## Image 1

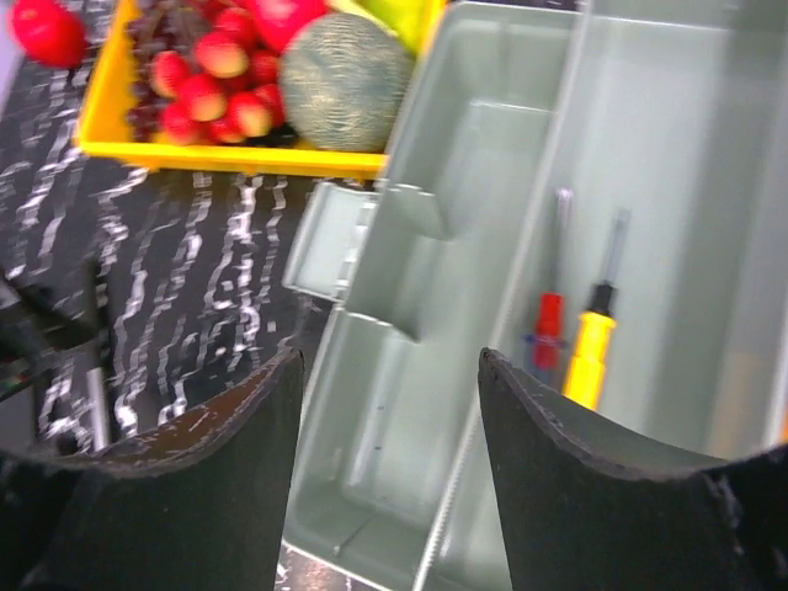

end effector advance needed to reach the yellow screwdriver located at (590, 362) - 6.1 cm
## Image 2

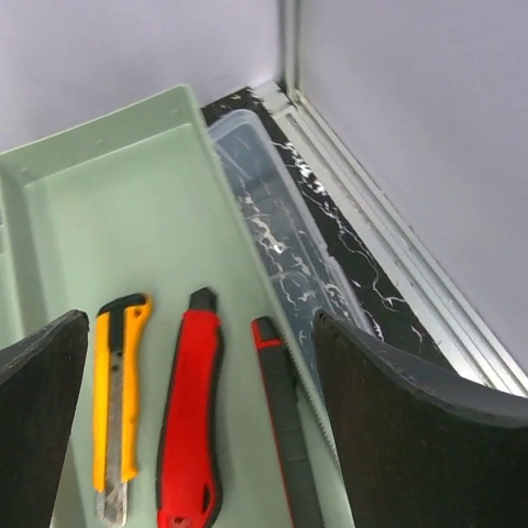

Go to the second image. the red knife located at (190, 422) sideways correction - Left 0.8 cm
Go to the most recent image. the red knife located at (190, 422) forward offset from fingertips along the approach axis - 1.5 cm
